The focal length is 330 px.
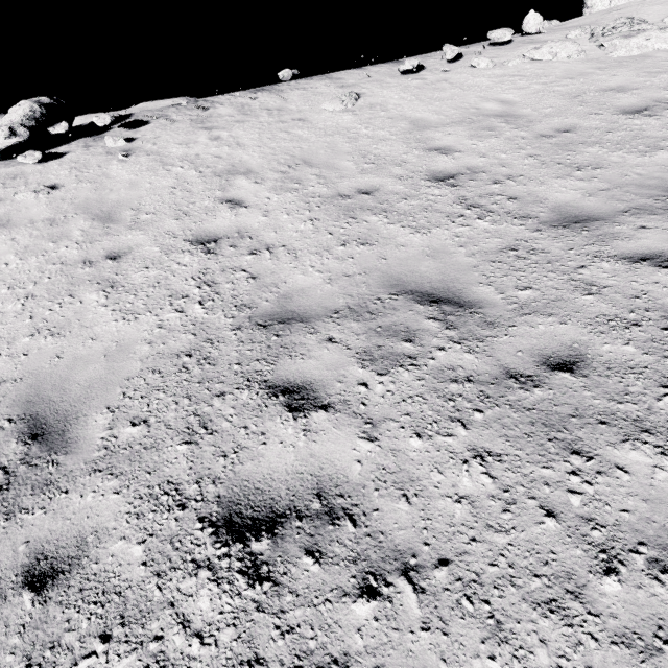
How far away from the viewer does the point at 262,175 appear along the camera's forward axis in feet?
21.0

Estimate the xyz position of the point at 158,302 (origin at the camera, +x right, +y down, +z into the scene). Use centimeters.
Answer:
(-228, -41, 432)

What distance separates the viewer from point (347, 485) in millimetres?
2336

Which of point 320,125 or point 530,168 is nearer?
point 530,168

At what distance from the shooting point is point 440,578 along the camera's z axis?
6.19 feet

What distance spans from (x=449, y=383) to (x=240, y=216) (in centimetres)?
433

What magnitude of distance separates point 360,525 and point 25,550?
7.67ft

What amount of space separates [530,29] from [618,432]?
14414mm

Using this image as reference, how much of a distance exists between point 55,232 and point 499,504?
7.25 m

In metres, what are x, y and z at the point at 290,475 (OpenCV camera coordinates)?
(-0.32, 1.04, 2.45)

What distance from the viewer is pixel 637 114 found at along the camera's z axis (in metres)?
6.25

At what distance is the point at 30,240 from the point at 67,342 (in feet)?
9.40

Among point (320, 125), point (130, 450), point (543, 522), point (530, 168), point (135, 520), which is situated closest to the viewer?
point (543, 522)

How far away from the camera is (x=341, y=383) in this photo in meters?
3.02

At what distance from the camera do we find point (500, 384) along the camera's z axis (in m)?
2.78

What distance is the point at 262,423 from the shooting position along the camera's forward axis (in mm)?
2812

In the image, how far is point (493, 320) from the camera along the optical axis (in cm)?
337

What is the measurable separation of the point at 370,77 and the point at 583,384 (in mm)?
11174

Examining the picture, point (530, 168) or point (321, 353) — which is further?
point (530, 168)

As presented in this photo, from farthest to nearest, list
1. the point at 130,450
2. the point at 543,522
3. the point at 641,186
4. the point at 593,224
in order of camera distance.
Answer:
the point at 641,186 > the point at 593,224 > the point at 130,450 > the point at 543,522

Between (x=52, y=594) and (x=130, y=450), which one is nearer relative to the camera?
(x=52, y=594)

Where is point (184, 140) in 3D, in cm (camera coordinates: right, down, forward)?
(-355, -459, 793)

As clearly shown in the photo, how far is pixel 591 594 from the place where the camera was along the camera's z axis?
175 centimetres
